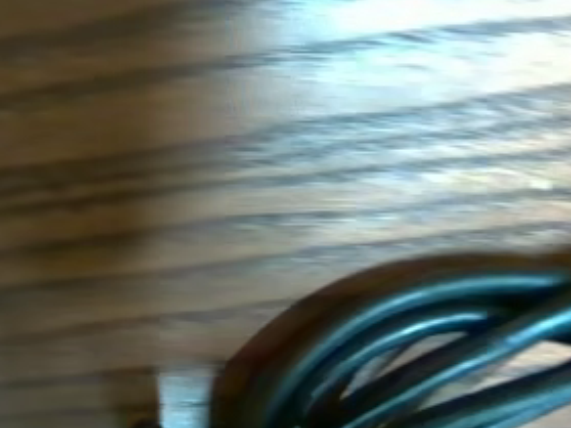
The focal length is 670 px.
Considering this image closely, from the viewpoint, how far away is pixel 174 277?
0.291 feet

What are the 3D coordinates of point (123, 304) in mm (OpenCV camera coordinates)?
(-22, 12, 88)

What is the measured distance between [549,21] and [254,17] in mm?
38

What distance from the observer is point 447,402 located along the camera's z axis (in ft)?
0.326

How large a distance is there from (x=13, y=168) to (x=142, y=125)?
0.056ft

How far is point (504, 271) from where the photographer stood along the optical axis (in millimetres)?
95

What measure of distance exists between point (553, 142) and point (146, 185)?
0.055 metres

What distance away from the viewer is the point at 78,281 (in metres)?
0.086

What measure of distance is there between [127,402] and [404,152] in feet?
0.169

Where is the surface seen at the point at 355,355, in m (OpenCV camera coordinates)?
(0.009, 0.020, 0.094)

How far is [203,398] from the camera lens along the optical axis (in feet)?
0.311

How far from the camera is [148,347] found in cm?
9.1

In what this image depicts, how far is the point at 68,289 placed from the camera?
0.087 metres

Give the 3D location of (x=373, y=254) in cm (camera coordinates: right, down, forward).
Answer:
(1.2, 0.6, 9.3)

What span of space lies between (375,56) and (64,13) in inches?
1.51

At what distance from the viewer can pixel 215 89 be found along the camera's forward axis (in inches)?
3.24

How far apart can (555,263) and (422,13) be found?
0.134 ft

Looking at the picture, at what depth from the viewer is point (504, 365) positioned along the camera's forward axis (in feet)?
0.331
